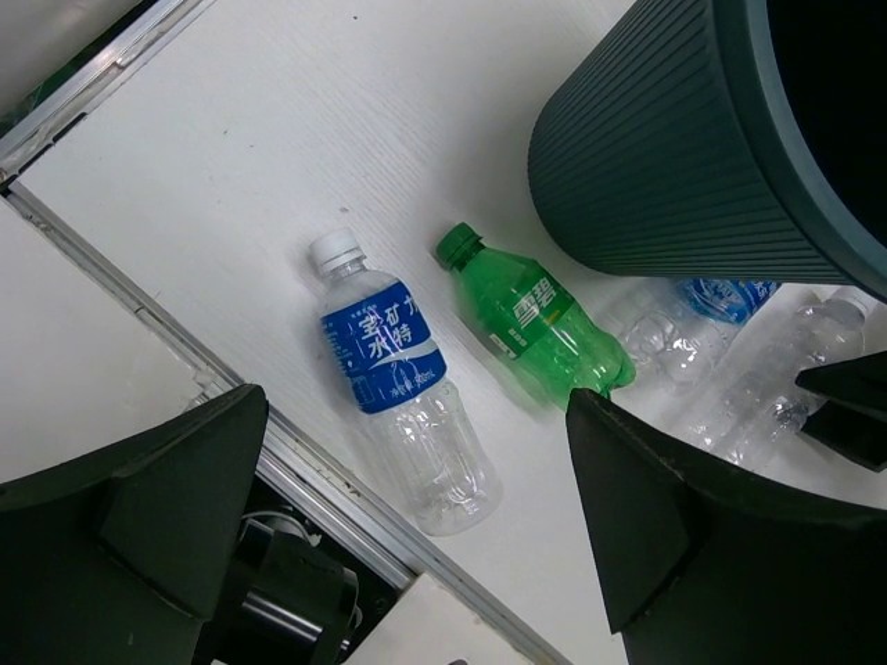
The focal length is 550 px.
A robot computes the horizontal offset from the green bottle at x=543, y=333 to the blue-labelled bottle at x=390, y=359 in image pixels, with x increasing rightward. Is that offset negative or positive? negative
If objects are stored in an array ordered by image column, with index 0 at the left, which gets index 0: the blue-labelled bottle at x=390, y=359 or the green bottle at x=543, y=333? the blue-labelled bottle
